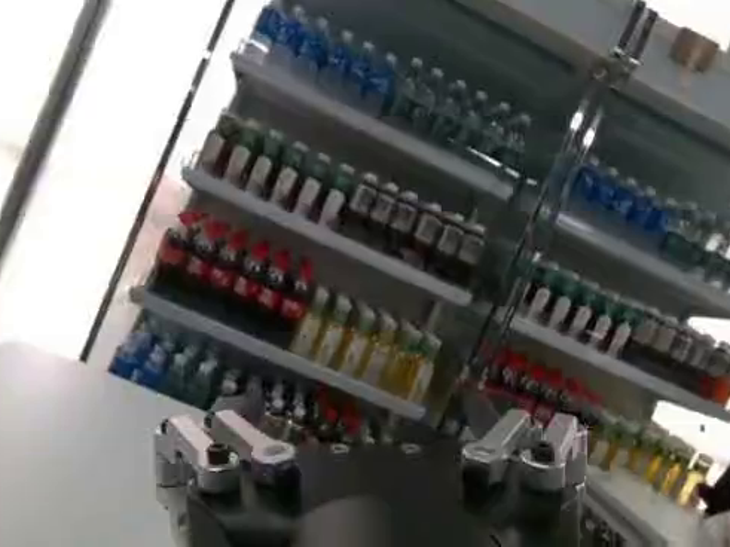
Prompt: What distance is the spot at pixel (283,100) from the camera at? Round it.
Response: That's 1.46 m.

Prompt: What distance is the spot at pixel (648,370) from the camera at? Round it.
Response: That's 1.67 m.

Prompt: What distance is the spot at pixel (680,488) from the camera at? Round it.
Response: That's 1.58 m.

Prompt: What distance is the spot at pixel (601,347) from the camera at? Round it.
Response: That's 1.59 m.

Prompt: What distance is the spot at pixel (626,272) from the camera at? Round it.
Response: That's 1.66 m.

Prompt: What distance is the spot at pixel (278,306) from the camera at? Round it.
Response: That's 1.35 m.

